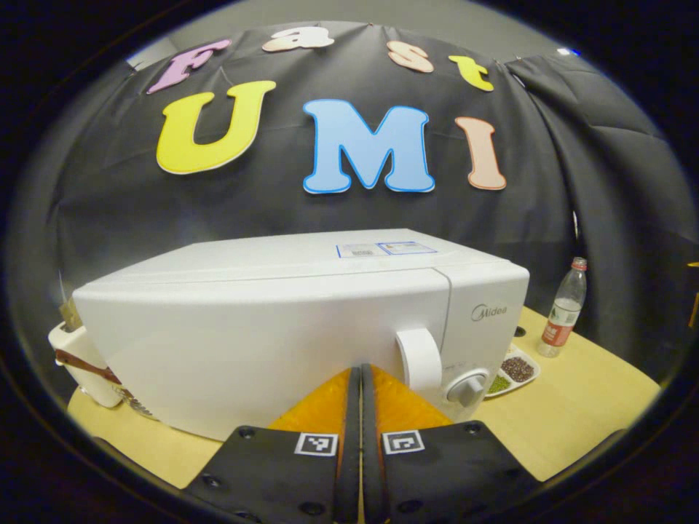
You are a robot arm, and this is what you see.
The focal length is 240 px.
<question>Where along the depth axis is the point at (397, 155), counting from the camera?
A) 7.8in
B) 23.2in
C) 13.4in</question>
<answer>B</answer>
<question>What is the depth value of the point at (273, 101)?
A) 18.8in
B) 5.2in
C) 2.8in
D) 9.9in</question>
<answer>A</answer>
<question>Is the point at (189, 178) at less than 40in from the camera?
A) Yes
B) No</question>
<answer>A</answer>
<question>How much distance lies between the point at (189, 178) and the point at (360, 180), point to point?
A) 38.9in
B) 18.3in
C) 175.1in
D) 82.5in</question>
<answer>B</answer>
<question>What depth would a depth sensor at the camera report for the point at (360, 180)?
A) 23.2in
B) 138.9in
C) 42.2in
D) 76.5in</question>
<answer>A</answer>
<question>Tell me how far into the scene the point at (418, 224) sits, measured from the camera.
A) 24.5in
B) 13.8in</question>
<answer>A</answer>
